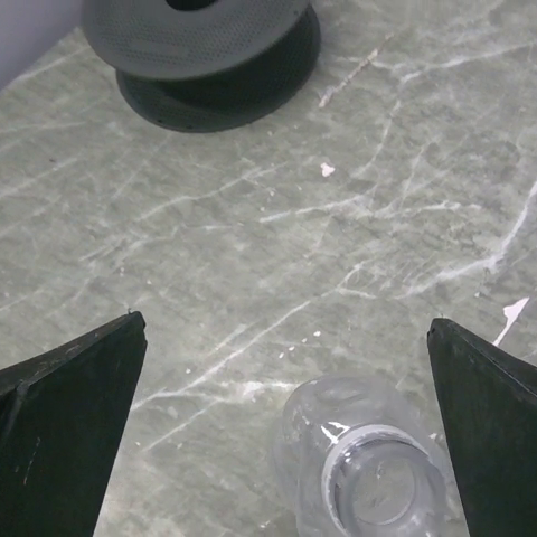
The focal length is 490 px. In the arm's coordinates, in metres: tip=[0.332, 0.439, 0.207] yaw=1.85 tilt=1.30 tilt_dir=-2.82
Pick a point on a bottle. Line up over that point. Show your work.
Bottle: pixel (361, 463)
Spot straight below the gripper: (337, 413)
Gap right in the picture ≈ 0.015 m
Gap up in the picture ≈ -0.031 m
Picture right, in the arm's axes = (cos(yaw), sin(yaw)) = (cos(1.85), sin(1.85)) = (-0.276, 0.961)
Picture up, in the arm's axes = (-sin(yaw), cos(yaw)) = (-0.961, -0.276)
Move = gap right · picture right + gap up · picture up = 0.015 · (-0.276, 0.961) + (-0.031) · (-0.961, -0.276) = (0.026, 0.023) m
New position = tip + move = (0.332, 0.439) + (0.026, 0.023) = (0.358, 0.462) m
Length of the move = √(0.026² + 0.023²) = 0.035 m
Lined up to begin with (within 0.02 m)? 0.035 ≥ 0.02, so no
